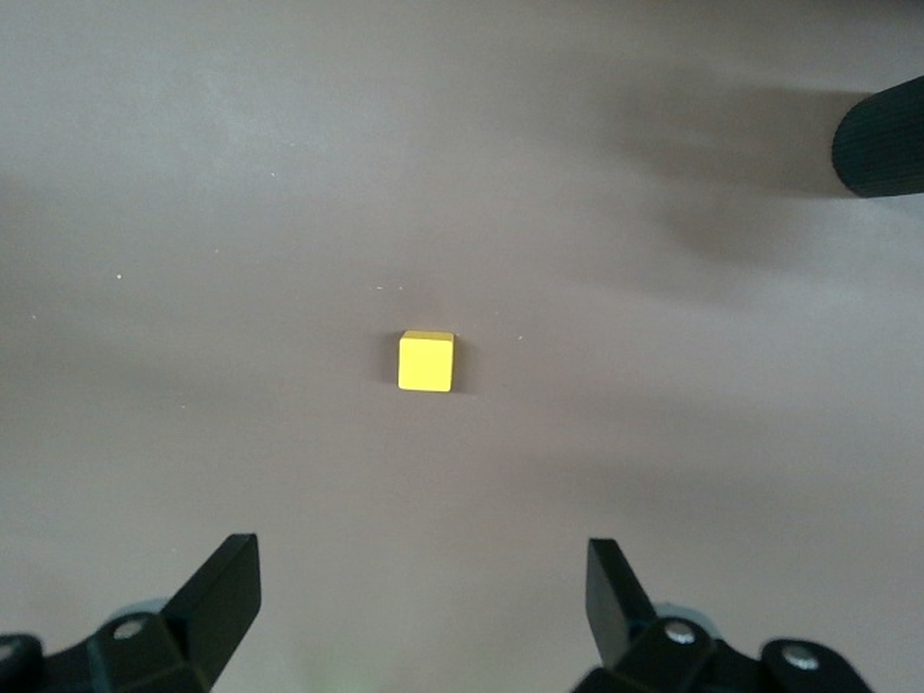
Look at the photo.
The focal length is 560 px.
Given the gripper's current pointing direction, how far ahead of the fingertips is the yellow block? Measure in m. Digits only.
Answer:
0.361
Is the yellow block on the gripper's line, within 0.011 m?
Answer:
No.
